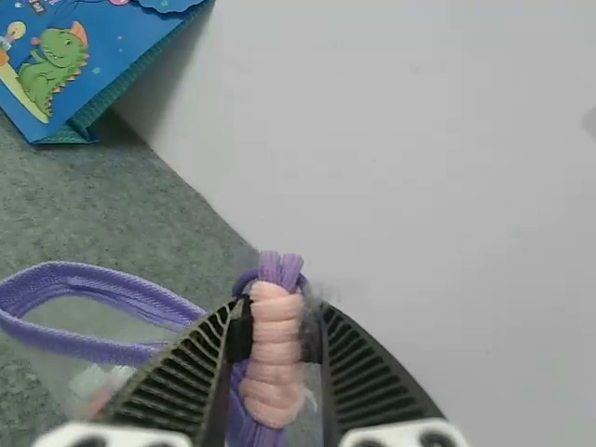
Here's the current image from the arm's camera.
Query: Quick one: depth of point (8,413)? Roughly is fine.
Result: 285 mm
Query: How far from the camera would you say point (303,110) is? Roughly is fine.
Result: 478 mm
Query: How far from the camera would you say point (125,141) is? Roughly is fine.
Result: 575 mm
